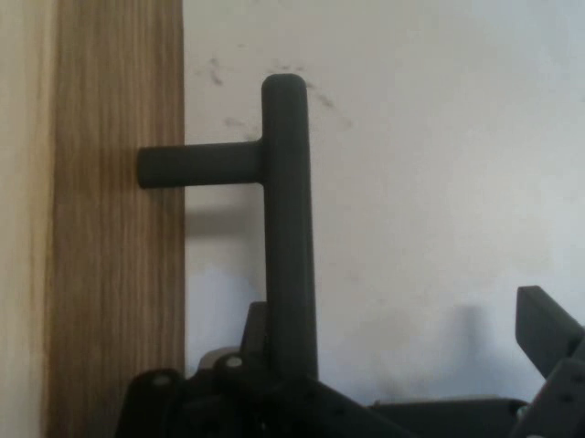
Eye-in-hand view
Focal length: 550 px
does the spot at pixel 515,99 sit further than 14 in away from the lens No.
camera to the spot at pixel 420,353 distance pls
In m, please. The depth is 0.226 m.
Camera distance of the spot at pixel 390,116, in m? Close to 0.241 m.
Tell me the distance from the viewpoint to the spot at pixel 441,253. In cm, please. The spot at pixel 441,253 sits about 23.1 cm away.
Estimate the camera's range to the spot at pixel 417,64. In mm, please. It's about 243 mm away.
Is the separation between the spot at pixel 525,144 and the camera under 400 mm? Yes.
